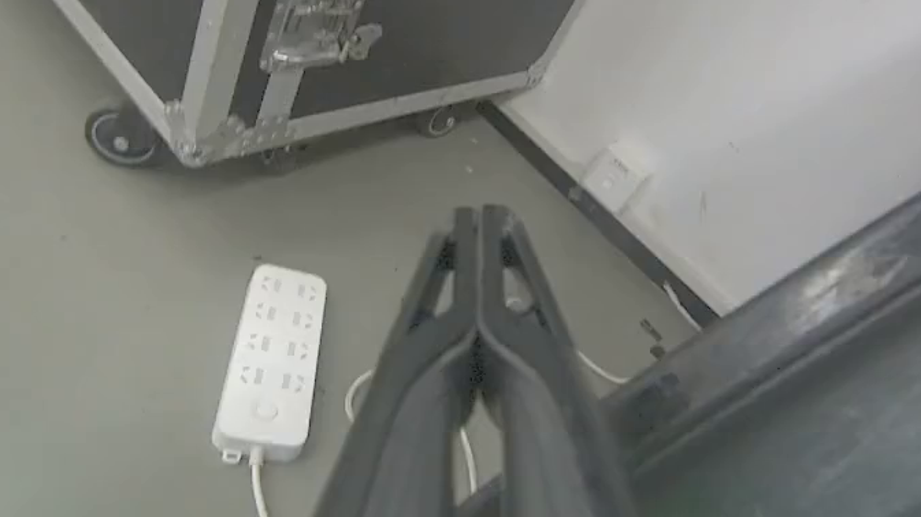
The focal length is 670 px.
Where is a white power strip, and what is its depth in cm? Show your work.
Pixel: (271, 359)
Edges: (231, 359), (315, 377)
Size in the image = √((315 - 231)² + (377 - 359)²) = 86 px
Physical size ≈ 9.6 cm
Distance = focal length × physical size / size in the image = 670 × 9.6 / 86 = 74.8 cm
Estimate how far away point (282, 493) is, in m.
0.687
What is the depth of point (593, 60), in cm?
129.1
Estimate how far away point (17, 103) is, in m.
0.927
